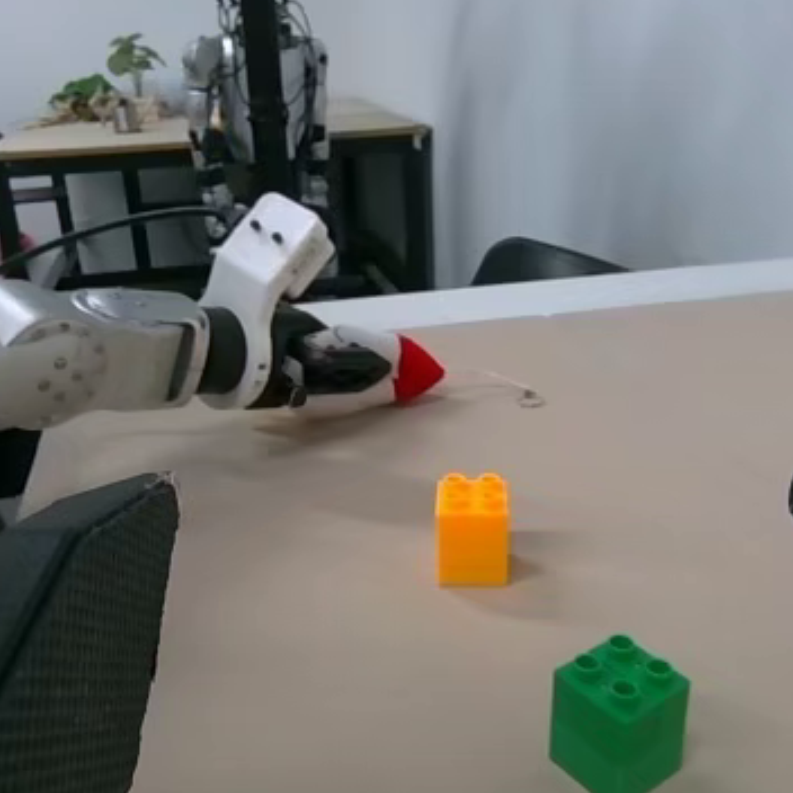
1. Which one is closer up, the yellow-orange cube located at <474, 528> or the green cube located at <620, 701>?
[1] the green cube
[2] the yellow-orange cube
[1]
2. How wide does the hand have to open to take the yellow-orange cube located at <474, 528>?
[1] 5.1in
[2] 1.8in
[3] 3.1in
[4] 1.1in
[4]
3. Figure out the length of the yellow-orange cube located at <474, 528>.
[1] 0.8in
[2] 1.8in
[2]
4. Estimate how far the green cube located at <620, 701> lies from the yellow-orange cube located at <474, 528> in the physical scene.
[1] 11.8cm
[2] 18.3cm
[1]
